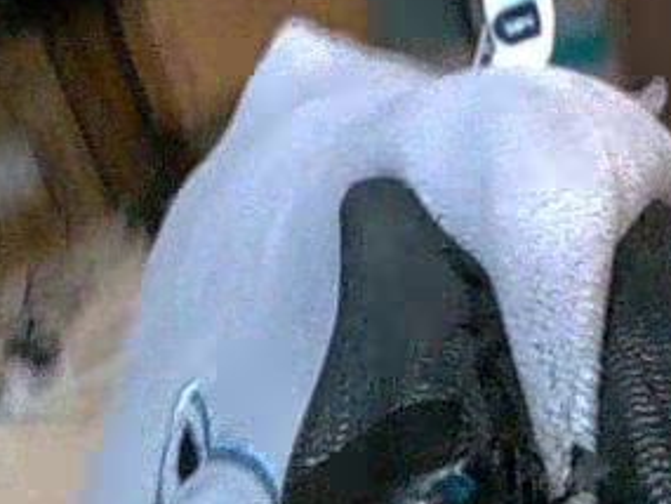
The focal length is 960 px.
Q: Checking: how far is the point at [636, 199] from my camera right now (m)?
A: 0.075 m
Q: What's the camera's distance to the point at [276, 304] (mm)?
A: 125 mm
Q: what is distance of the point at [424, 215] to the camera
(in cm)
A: 7.9 cm
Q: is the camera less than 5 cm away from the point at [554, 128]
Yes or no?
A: No
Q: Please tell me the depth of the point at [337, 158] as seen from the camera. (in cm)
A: 11.2 cm
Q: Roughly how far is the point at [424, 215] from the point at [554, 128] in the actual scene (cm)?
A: 1.3 cm
